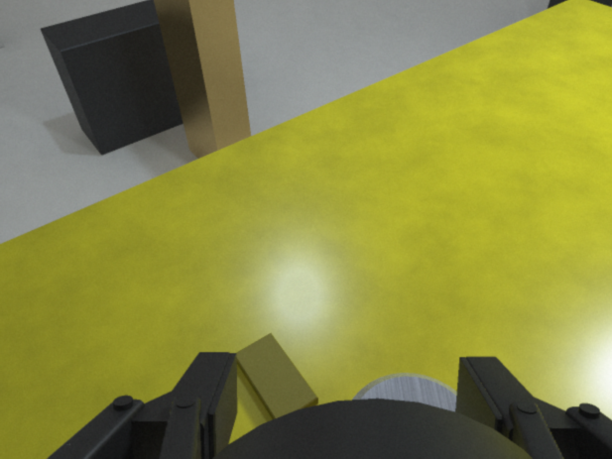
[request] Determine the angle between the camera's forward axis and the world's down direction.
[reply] 44°.
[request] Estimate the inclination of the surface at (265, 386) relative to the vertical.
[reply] 90°.
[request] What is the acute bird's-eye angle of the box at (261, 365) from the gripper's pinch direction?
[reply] 55°.
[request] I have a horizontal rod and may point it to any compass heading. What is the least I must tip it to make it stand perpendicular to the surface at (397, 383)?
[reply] 89°.
